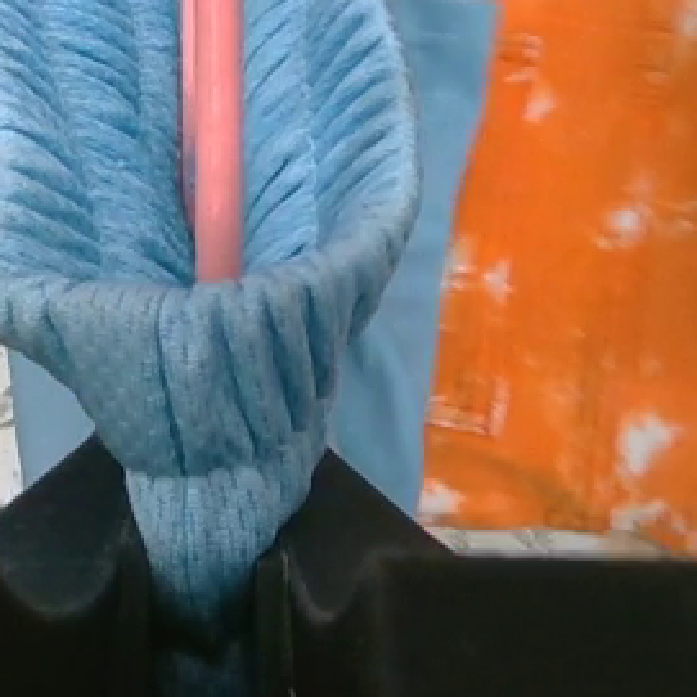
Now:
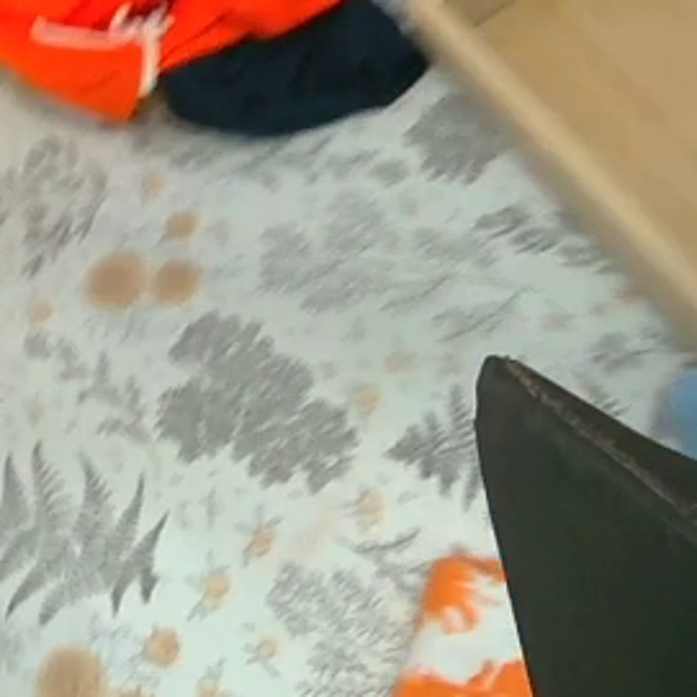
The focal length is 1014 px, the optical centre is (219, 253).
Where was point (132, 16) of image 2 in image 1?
out of view
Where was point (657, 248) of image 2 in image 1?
out of view
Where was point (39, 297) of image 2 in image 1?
out of view
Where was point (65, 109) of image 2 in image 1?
out of view
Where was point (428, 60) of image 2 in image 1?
out of view
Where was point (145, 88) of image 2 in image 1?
out of view
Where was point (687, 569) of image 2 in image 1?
on the gripper
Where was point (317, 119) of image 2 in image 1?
out of view
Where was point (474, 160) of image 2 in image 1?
out of view
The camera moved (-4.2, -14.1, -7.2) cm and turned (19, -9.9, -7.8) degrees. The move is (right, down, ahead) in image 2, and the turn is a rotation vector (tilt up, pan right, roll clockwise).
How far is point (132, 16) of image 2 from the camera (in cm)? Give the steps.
Same point in image 1: out of view, so can't triangulate
Depth by eye ≈ 63.4 cm
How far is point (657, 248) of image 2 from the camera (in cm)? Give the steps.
Same point in image 1: out of view, so can't triangulate
Depth by eye ≈ 49.7 cm
